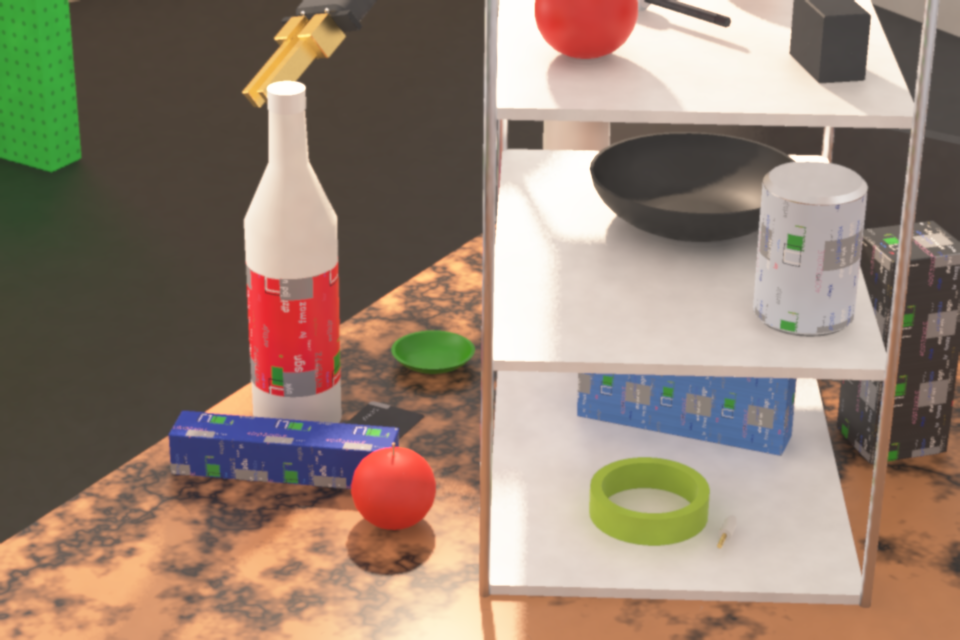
> What's the distance to the box seen at (x=273, y=448) from the camera position in metres? Digits only.
1.67
> checking depth order, the block seen at (x=831, y=39) or pixel (x=9, y=362) nearer the camera?
block seen at (x=831, y=39)
> Figure out whether pixel (x=943, y=385) or the can seen at (x=809, y=248) is nearer the camera.
can seen at (x=809, y=248)
> Which one is less deep in the scene, pixel (x=795, y=300) or pixel (x=205, y=237)?
pixel (x=795, y=300)
> I'm checking: pixel (x=289, y=612) further than 0.7 m from the camera? True or false?
True
> Is pixel (x=542, y=569) farther from the camera than pixel (x=376, y=402), or is it the other way around?
pixel (x=376, y=402)
